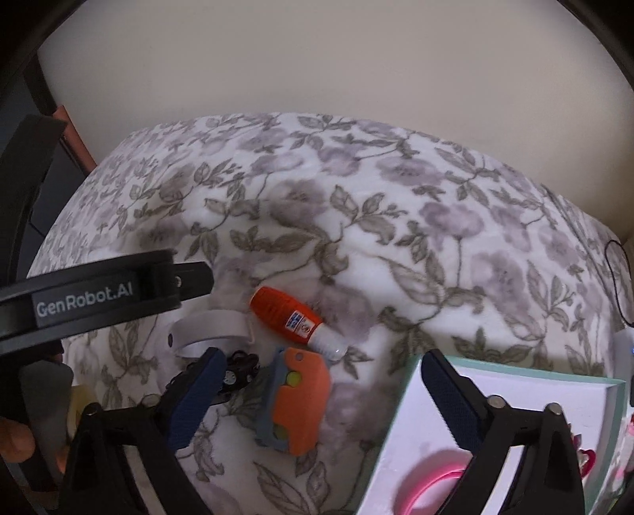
Depth to pixel (226, 422), please. (Unit: m) 0.149 meters
What distance is pixel (284, 77) from the camera at? (Unit: m) 0.293 meters
Looking at this photo, what's the depth of pixel (371, 289)? (Unit: m) 0.183 meters
Work out how far pixel (127, 235) is from the camera's viewpoint. (Unit: m) 0.233 meters
distance pixel (371, 289) and pixel (432, 214)
(Unit: m) 0.103 meters
